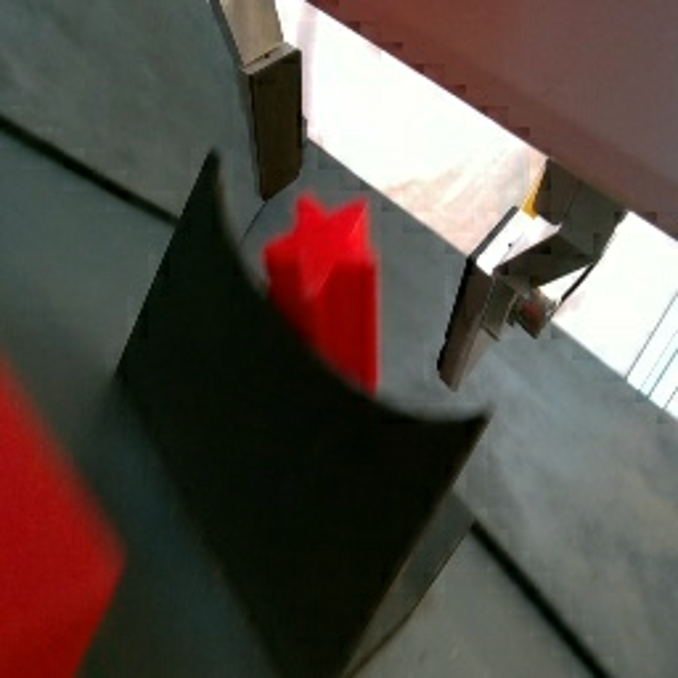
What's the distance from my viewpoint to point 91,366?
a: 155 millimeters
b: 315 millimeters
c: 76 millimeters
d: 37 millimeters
a
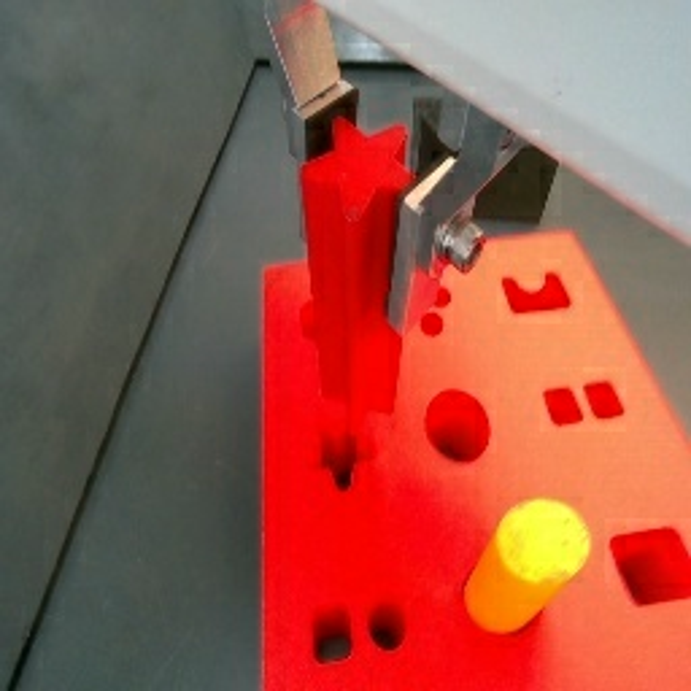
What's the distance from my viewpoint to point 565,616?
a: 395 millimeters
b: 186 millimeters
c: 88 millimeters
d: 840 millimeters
b
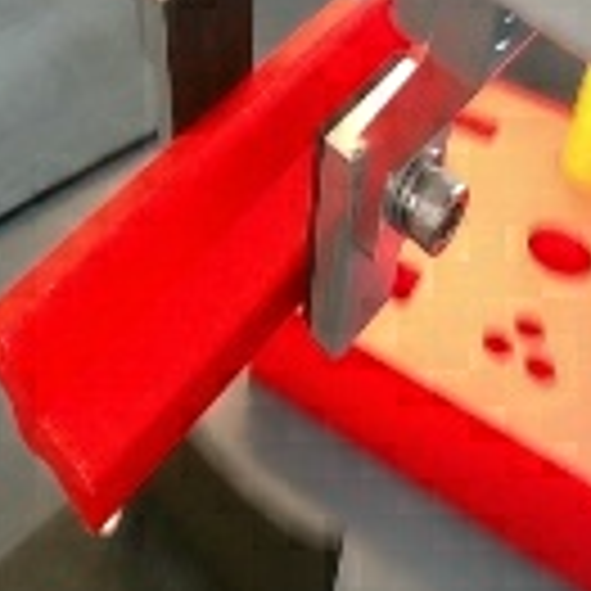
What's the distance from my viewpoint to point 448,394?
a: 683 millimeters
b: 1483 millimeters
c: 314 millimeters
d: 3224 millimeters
c
